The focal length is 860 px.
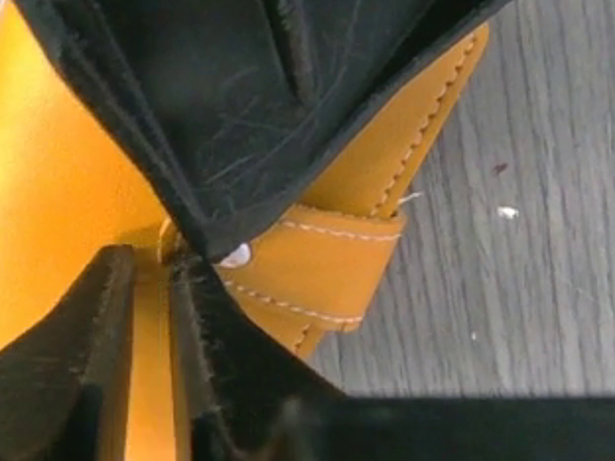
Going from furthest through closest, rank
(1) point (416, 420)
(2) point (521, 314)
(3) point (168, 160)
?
1. (2) point (521, 314)
2. (3) point (168, 160)
3. (1) point (416, 420)

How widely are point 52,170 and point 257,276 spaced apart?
3.9 cm

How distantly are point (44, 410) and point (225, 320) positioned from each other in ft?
0.11

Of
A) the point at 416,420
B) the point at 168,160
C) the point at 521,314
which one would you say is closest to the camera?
the point at 416,420

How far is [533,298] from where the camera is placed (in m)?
0.18

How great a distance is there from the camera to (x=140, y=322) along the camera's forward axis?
0.15 metres

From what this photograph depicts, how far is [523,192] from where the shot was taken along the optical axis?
0.568ft

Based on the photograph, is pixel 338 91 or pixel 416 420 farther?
pixel 338 91

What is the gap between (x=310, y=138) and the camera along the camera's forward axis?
0.12m

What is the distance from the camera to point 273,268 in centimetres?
14.4

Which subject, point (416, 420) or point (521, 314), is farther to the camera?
point (521, 314)

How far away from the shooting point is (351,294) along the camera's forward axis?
150mm

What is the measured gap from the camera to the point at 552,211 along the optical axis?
17.5cm

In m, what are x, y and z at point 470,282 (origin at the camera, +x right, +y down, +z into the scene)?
(0.031, 0.010, 0.178)

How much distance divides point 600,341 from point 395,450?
0.526ft

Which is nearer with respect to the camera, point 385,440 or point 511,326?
point 385,440

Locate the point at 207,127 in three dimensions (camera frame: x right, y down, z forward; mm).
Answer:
(-13, -13, 108)

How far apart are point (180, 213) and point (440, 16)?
0.04 m

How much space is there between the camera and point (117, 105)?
3.44 inches

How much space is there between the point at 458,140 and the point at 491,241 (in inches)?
0.85

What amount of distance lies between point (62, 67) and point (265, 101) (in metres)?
0.04

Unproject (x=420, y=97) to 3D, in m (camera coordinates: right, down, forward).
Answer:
(0.018, -0.022, 0.144)

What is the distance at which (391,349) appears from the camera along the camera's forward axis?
181 millimetres
